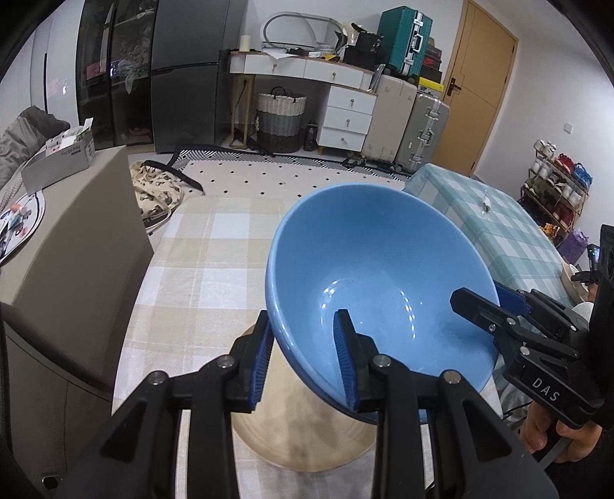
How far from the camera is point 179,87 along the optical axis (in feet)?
3.524

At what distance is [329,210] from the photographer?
165 millimetres

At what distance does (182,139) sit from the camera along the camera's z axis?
1.354m

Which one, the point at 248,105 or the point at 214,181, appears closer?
the point at 214,181

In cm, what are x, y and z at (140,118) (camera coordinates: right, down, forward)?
(-122.6, -101.5, 121.1)

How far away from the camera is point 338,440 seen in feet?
0.652

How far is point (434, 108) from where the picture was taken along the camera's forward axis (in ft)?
4.356

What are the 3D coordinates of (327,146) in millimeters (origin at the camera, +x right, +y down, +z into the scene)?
(168, -826, 1668)

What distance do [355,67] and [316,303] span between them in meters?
1.640

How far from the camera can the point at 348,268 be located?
18.6cm

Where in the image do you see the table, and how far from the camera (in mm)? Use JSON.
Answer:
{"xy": [200, 250], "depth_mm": 382}

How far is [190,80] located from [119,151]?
1.175 m

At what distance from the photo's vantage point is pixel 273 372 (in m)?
0.253

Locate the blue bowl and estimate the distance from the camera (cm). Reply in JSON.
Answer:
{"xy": [376, 269], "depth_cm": 19.4}

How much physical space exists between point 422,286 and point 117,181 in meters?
0.571

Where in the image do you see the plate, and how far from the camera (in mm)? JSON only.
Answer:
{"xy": [299, 441], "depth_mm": 191}

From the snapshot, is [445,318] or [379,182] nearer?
[445,318]

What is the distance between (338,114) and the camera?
1.414 m

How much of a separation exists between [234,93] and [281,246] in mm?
1906

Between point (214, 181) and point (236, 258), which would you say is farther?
point (214, 181)
